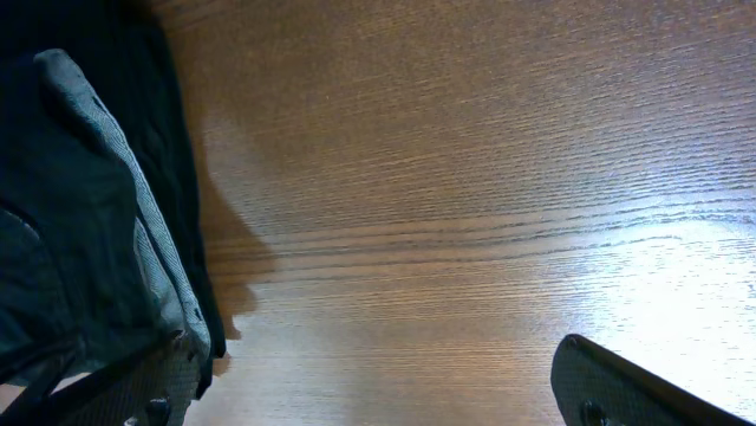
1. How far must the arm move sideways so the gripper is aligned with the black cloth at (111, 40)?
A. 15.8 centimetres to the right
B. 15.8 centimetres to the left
B
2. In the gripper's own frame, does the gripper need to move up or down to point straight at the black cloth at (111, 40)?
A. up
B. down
A
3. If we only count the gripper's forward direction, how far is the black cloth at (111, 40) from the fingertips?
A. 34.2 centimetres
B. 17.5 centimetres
B
